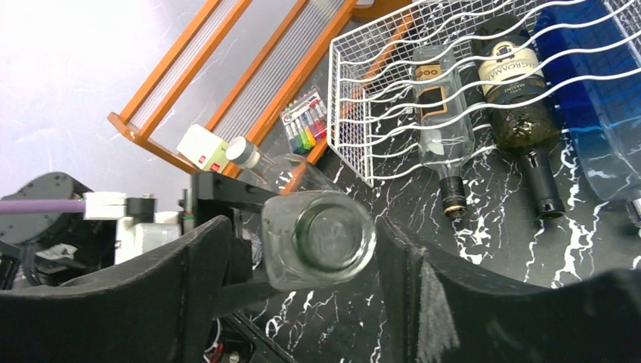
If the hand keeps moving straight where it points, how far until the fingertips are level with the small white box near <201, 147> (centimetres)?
29.1cm.
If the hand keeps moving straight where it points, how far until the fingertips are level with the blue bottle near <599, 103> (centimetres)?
20.9cm.
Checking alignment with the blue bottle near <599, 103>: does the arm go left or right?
Right.
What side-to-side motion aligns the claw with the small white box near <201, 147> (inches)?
6.9in left.
